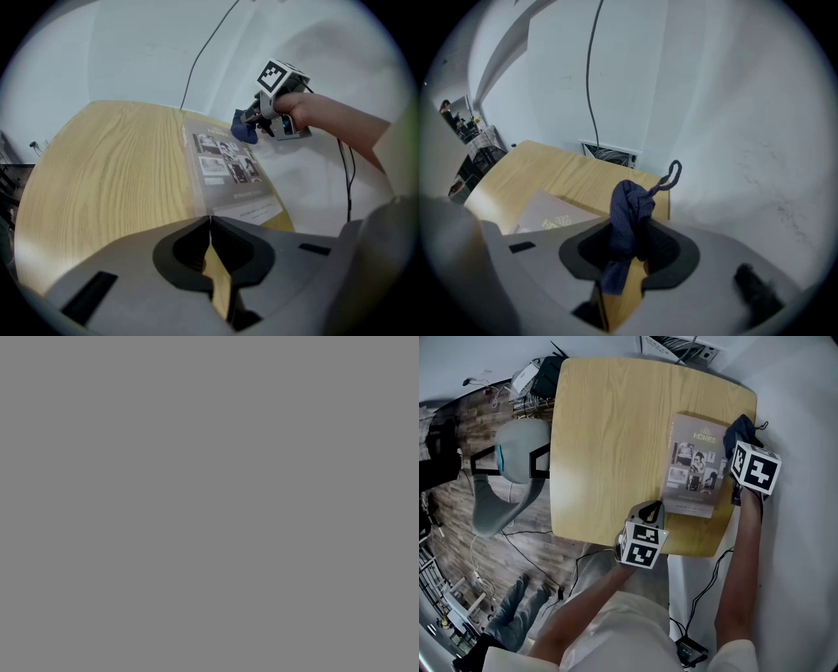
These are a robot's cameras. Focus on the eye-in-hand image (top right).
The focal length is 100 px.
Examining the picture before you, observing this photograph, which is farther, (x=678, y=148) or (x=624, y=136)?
(x=624, y=136)

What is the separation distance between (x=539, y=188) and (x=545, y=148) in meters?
0.19

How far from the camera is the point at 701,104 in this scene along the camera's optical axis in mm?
173

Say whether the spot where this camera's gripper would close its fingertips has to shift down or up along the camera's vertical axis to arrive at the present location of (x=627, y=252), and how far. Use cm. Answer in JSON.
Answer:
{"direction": "down", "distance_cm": 2.3}

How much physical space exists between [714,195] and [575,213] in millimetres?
207

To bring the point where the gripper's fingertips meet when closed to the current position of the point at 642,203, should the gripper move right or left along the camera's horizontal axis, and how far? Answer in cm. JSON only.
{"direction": "right", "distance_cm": 2.1}

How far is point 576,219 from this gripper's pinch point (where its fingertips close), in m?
0.08

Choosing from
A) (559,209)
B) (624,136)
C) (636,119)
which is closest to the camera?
(559,209)

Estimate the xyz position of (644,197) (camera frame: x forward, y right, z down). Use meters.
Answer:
(0.104, 0.016, 0.033)

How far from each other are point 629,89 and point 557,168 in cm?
32.2

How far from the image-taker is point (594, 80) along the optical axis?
0.27 meters

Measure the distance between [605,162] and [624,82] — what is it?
0.863 ft

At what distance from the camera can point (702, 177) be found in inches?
5.83

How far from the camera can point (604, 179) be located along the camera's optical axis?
239 mm

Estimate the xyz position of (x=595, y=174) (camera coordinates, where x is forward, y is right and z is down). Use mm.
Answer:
(248, -86, 20)

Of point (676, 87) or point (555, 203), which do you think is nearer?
point (555, 203)

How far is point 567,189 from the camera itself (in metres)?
0.20

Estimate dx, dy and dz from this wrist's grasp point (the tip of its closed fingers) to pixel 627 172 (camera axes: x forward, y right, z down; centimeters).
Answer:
(16.0, 0.2, -3.7)

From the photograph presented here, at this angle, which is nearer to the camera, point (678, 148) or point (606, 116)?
point (678, 148)

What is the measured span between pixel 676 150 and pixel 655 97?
17.2 centimetres

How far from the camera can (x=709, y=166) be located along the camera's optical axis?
138mm

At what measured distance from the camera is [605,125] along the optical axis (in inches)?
14.79

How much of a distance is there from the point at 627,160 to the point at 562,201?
0.33 meters

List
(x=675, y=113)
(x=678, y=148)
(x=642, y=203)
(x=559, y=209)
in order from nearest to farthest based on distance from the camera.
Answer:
(x=642, y=203), (x=559, y=209), (x=675, y=113), (x=678, y=148)

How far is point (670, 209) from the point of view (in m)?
0.21

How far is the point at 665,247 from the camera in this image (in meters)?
0.06

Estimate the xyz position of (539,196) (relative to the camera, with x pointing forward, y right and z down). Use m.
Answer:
(0.142, -0.165, 0.055)
